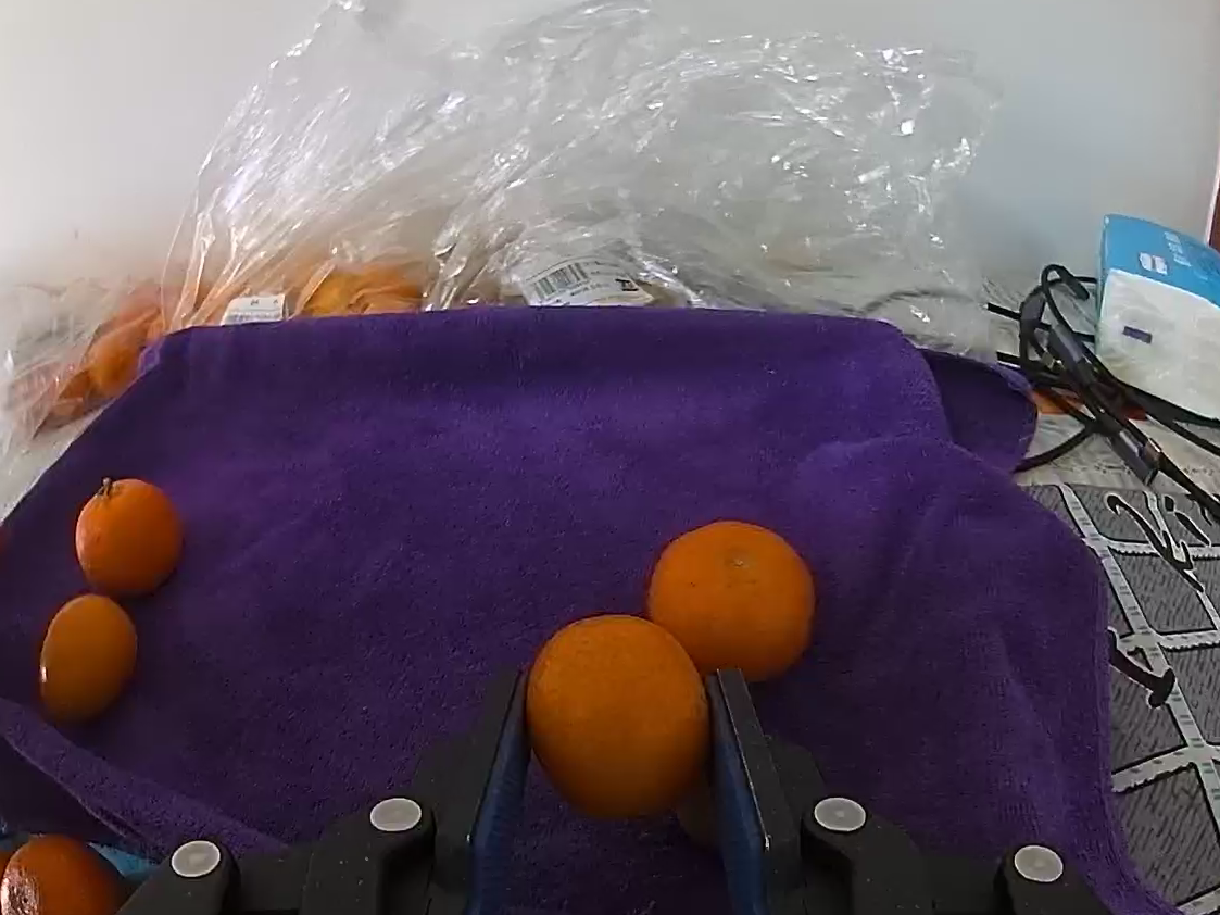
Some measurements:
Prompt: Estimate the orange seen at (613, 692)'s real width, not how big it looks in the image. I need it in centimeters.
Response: 3 centimeters

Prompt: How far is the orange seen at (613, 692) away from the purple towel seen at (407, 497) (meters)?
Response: 0.14 meters

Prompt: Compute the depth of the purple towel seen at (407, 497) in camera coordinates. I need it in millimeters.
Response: 218 millimeters

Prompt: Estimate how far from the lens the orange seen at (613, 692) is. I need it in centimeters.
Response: 10 centimeters

